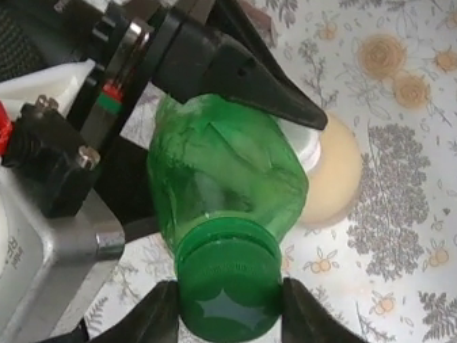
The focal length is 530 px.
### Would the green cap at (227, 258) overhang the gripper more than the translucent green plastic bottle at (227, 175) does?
no

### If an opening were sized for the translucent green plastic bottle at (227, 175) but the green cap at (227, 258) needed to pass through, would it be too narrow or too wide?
too wide

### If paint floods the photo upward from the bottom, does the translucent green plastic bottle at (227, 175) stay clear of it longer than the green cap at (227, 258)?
yes

